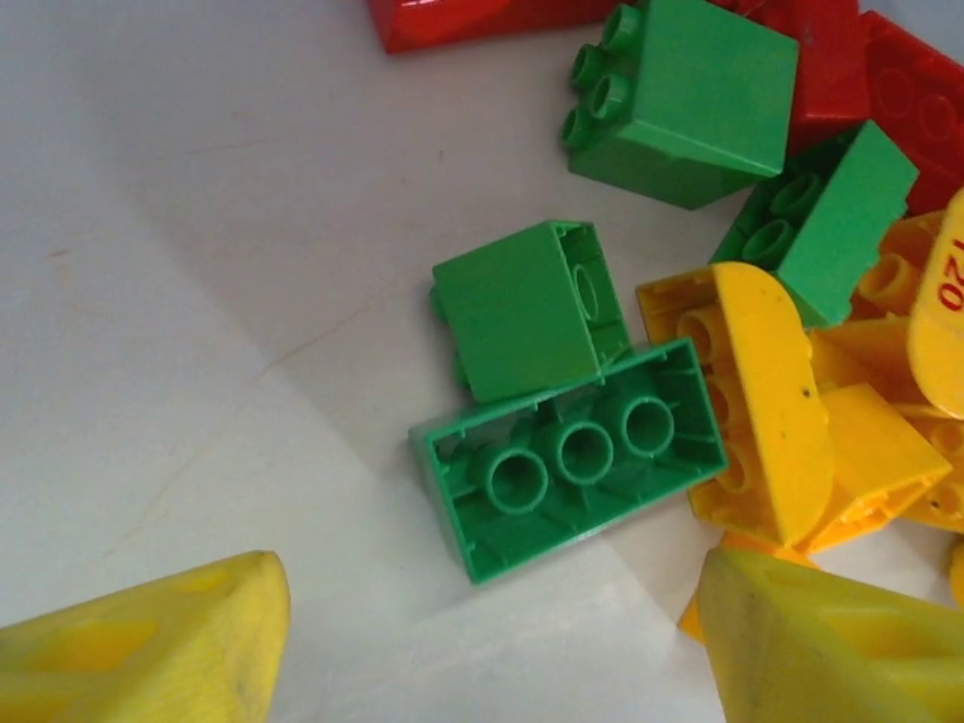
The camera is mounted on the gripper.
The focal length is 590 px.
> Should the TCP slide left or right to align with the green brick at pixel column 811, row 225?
The answer is right.
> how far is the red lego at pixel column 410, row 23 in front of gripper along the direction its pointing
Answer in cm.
7 centimetres or so.
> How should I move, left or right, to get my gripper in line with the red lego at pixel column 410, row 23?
The answer is left.
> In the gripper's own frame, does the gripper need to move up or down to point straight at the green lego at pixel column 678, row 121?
Shift up.
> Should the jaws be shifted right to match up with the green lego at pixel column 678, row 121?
yes
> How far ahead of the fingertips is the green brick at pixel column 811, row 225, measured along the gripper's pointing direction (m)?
The green brick at pixel column 811, row 225: 0.06 metres.
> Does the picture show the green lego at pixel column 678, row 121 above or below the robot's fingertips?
In the picture, the green lego at pixel column 678, row 121 is above the robot's fingertips.
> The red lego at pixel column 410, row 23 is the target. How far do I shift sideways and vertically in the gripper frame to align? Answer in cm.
It's 2 centimetres left and 8 centimetres up in the gripper's frame.
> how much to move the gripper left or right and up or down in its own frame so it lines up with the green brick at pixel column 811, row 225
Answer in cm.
It's 7 centimetres right and 4 centimetres up.
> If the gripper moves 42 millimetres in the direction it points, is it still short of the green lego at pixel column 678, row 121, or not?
yes
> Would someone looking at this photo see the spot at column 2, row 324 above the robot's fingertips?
Yes.
